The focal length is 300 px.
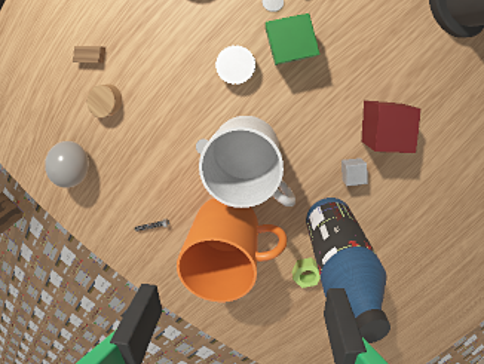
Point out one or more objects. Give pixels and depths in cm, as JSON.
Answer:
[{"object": "mug", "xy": [244, 163], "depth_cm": 37.7}, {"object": "bottle", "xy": [349, 263], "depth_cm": 25.2}, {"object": "cube", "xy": [291, 39], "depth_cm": 28.2}, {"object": "bolt", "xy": [153, 225], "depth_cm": 41.1}, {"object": "block", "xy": [354, 171], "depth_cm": 34.6}, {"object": "cap", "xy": [235, 64], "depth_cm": 31.9}]

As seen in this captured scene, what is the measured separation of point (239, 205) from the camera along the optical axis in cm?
30.8

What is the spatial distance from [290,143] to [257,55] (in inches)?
4.55

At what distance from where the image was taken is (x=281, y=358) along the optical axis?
511 mm

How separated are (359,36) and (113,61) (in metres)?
0.310

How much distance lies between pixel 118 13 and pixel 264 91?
8.62 inches

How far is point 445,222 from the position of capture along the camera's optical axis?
1.274 feet

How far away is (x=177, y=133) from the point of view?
1.223ft

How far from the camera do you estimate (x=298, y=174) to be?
381 mm

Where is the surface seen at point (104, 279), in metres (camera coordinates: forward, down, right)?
(1.646, 0.589, -0.859)

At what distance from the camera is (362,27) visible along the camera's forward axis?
0.309 metres

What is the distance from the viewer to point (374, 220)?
39.6 centimetres

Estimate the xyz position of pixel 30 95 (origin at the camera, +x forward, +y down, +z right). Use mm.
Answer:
(364, -134, -323)

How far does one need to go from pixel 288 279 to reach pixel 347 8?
0.392 metres

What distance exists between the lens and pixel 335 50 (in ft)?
1.060
